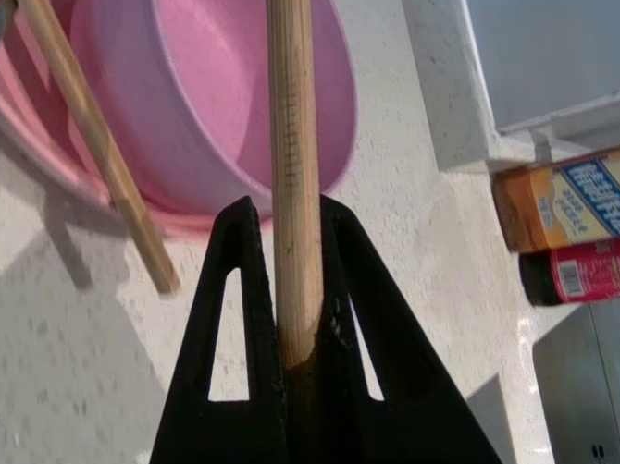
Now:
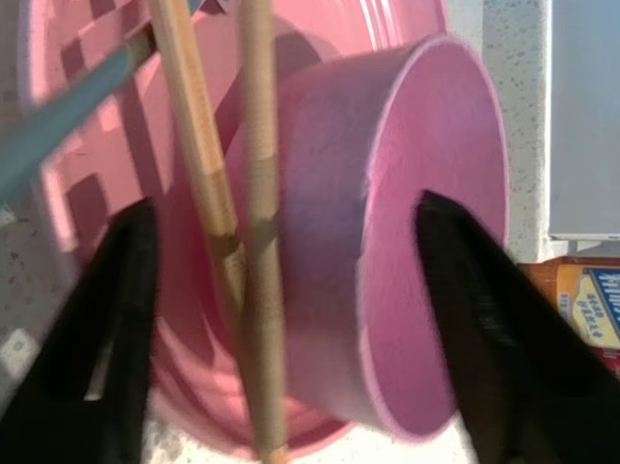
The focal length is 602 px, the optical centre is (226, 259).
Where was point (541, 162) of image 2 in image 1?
[473, 66]
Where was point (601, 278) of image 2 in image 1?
[571, 173]
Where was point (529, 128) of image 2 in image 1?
[455, 38]
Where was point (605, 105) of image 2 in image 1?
[517, 0]
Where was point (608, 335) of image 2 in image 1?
[593, 227]
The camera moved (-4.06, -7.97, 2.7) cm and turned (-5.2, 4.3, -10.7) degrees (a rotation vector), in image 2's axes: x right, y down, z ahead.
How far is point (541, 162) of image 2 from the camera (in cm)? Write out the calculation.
Match in image 1: (473, 66)
Lens distortion: small
With the camera's turn undone = (473, 66) rotated by (5.2, -4.3, 10.7) degrees = (465, 57)
Disparity in y = 57 - 162 = -105 px
Pixels from centre = 57 - 259 = -202 px
Depth = (focal length × move down - pixels from centre × move ahead) / disparity = (602 × (-7.97) - (-202) × 2.7) / (-105) = (-4797.94 - (-545.4)) / (-105) = -4252.54 / (-105) = 40.5 cm
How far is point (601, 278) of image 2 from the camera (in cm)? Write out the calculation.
Match in image 1: (571, 173)
Lens distortion: small
With the camera's turn undone = (571, 173) rotated by (5.2, -4.3, 10.7) degrees = (532, 181)
Disparity in y = 181 - 278 = -97 px
Pixels from centre = 181 - 259 = -78 px
Depth = (focal length × move down - pixels from centre × move ahead) / disparity = (602 × (-7.97) - (-78) × 2.7) / (-97) = (-4797.94 - (-210.6)) / (-97) = -4587.34 / (-97) = 47.3 cm
